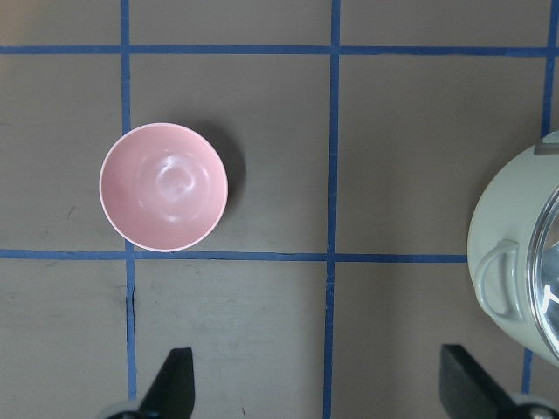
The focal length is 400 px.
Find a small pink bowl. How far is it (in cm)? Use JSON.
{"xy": [162, 178], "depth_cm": 46.7}
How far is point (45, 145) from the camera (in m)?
0.477
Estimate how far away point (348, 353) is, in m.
0.490
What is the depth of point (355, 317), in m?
0.486
